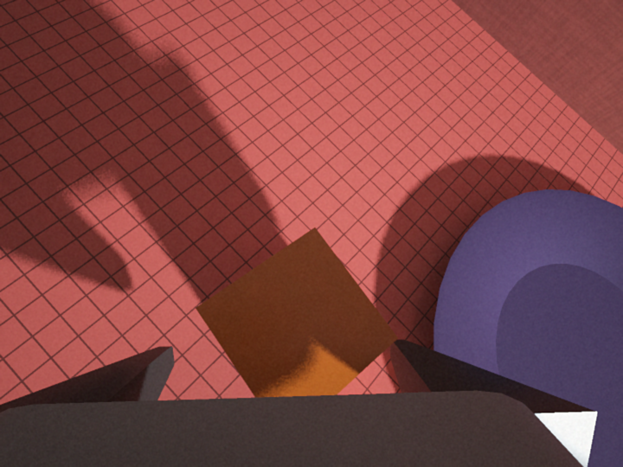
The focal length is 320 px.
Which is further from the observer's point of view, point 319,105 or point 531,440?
point 319,105

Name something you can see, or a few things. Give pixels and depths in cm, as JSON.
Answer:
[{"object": "cube", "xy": [298, 323], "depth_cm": 10.0}, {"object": "plate", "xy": [544, 303], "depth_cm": 16.8}]

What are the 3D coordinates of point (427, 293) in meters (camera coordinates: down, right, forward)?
(0.030, 0.058, 0.161)

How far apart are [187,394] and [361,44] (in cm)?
21.3

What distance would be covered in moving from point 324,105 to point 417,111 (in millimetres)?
58

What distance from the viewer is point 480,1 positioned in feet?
1.47

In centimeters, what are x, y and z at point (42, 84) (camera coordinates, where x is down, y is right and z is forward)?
(-7.1, -12.8, 15.3)

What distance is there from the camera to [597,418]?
0.15 meters

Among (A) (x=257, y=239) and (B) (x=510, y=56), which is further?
(B) (x=510, y=56)

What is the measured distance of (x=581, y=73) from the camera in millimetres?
423

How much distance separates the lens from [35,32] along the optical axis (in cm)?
16.0

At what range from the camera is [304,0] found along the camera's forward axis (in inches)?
7.95

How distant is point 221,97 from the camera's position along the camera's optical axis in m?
0.17

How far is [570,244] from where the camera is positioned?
0.581 ft

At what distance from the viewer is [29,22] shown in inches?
6.34

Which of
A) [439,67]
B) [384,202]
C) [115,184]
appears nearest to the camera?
[115,184]

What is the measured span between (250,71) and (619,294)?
241 millimetres

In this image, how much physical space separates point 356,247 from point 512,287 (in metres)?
0.09
